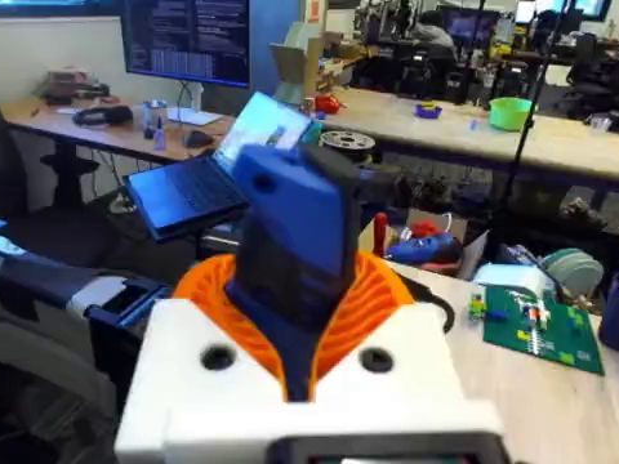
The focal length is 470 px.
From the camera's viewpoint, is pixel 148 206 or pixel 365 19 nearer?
pixel 148 206

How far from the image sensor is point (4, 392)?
162.9cm

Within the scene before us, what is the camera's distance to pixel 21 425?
151.7cm

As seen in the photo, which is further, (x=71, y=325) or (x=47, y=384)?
(x=47, y=384)

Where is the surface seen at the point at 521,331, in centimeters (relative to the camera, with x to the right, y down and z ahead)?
(32.1, 15.2, 74.0)

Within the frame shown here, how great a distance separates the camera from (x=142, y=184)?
1.139 metres

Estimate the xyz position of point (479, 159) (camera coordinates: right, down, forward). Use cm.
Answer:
(70.9, -30.8, 202.2)

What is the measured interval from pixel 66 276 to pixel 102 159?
8.849 feet

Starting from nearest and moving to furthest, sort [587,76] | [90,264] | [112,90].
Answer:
[90,264] < [112,90] < [587,76]

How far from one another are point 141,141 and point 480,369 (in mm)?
1459

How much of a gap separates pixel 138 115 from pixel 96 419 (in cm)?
122.3

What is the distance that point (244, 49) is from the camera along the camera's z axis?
1.789 meters

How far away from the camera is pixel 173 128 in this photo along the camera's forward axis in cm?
188.6

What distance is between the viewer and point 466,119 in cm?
246.3

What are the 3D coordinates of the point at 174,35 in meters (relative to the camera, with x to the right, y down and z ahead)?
(-0.548, -0.800, 1.875)

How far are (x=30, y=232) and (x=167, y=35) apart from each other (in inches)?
37.21

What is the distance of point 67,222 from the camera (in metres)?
1.757

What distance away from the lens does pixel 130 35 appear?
1.952 metres

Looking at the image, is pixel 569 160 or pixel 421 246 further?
pixel 569 160

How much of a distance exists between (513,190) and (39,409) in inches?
88.91

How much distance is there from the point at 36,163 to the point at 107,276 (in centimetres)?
221.8

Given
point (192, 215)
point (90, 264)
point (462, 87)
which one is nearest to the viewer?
point (192, 215)

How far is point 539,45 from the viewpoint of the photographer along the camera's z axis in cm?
520.1
